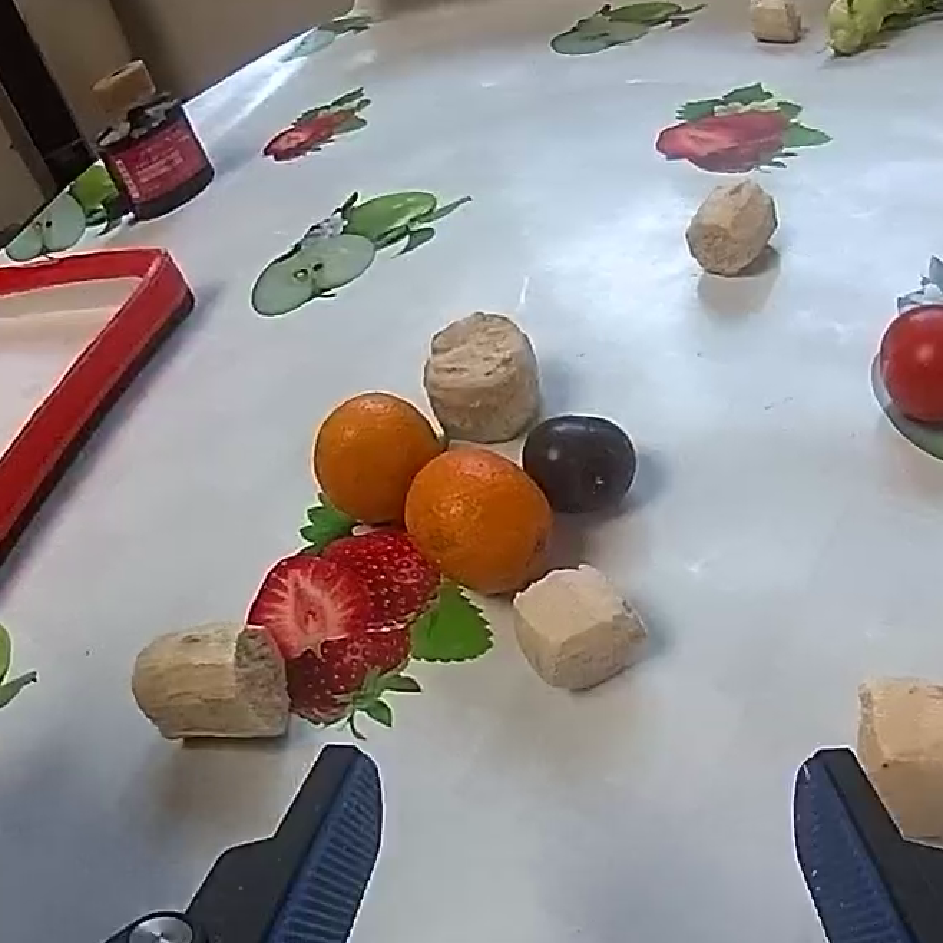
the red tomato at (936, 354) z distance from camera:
8.2 inches
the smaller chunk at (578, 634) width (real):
0.9 inches
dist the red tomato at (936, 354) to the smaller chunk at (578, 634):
4.5 inches
